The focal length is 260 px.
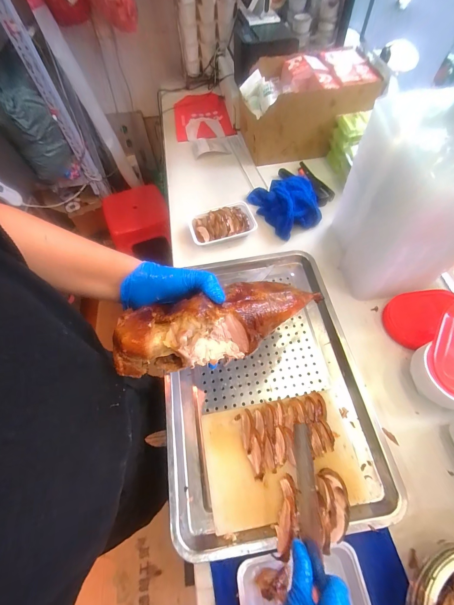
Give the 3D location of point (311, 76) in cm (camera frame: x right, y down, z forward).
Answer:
(22.4, -59.8, 70.0)

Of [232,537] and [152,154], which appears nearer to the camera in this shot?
[232,537]

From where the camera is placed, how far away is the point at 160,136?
4.502 feet

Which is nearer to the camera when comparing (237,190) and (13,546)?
(13,546)

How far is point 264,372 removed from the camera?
1.613 feet

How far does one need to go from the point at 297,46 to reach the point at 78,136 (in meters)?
0.962

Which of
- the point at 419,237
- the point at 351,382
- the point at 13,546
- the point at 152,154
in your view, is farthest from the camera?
the point at 152,154

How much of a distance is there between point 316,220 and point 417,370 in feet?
1.291

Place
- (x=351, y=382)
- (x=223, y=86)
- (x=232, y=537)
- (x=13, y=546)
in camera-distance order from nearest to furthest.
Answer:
(x=13, y=546) < (x=232, y=537) < (x=351, y=382) < (x=223, y=86)

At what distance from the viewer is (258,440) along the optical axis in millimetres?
414

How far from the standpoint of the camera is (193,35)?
900 mm

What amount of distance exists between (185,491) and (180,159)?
0.887 m

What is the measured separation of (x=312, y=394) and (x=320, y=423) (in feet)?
0.154

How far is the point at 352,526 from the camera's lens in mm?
364

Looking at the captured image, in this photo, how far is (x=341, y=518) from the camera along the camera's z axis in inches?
14.23

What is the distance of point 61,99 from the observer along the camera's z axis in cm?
106.7

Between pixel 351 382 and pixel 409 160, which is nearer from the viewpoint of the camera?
pixel 409 160

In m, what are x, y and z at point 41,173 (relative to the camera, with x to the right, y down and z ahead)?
(-0.825, -0.575, 1.176)

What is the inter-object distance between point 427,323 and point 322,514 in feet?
1.213

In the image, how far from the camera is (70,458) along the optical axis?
239 millimetres

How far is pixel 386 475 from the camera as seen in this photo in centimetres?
39.9

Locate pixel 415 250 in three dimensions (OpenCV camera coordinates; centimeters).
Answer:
(31.6, -8.7, 44.1)

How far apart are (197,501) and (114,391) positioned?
0.250 metres
